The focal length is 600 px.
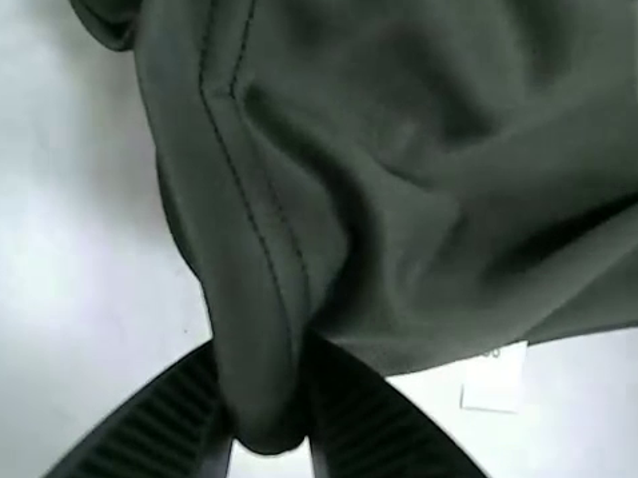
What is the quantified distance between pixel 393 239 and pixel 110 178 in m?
0.072

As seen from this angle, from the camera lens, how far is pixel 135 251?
16.0 centimetres

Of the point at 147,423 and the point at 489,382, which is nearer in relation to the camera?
the point at 147,423

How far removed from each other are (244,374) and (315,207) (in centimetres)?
4.6

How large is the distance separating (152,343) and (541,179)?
11.6 cm

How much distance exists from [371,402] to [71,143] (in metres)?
0.096

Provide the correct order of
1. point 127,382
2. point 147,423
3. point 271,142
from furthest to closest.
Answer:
1. point 127,382
2. point 271,142
3. point 147,423

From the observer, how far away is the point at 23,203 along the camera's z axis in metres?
0.153

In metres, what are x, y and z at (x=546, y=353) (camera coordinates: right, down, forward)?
(0.068, 0.034, 0.182)

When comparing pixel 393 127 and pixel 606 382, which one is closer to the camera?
pixel 393 127

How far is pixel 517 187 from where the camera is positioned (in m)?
0.155

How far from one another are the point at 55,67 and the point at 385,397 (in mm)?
103

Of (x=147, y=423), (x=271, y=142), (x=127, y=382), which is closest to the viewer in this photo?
(x=147, y=423)

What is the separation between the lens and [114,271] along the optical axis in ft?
0.534

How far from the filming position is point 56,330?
0.561 ft

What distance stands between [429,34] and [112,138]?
7.8cm

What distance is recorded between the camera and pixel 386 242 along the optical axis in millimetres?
148

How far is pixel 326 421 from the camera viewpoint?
4.04 inches

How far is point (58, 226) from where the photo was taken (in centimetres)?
15.6

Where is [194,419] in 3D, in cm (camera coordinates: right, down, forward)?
(-2.1, 3.1, 10.1)

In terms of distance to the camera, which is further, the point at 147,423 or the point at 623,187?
the point at 623,187

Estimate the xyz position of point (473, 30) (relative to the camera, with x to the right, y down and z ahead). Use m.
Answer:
(0.034, -0.046, 0.137)

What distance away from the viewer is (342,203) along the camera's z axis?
14.8cm
